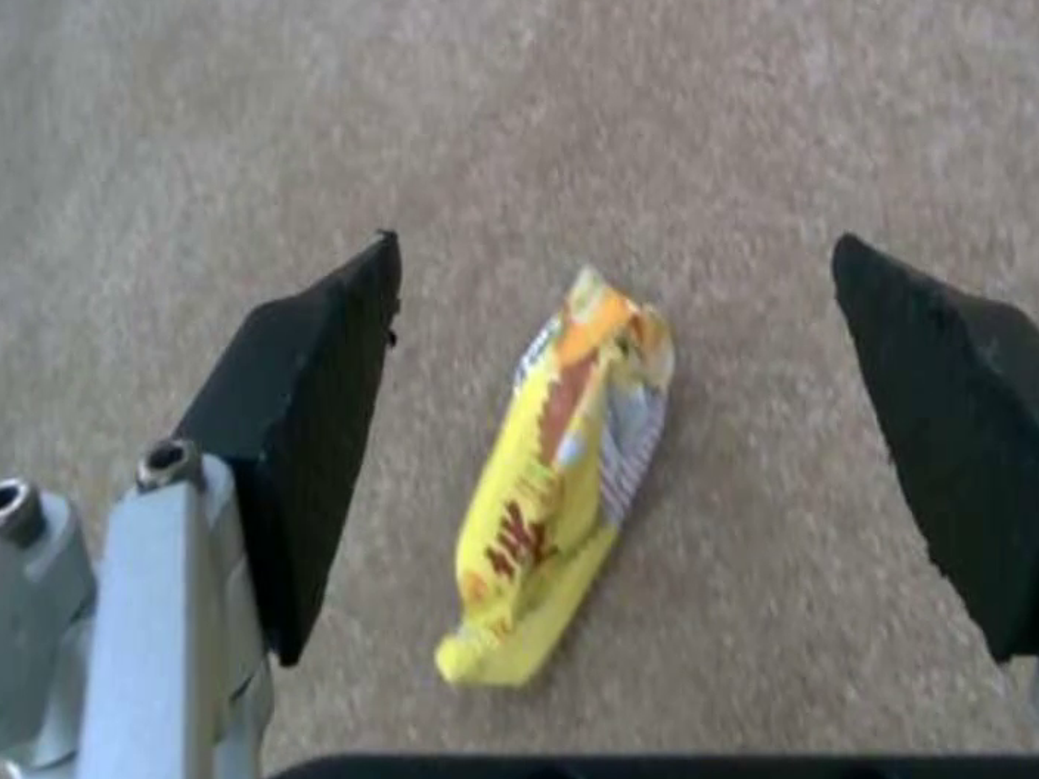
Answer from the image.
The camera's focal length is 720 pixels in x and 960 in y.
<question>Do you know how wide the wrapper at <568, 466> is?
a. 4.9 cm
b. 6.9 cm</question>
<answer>a. 4.9 cm</answer>
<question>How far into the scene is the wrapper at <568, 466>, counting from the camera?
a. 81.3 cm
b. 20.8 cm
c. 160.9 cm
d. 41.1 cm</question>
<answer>b. 20.8 cm</answer>
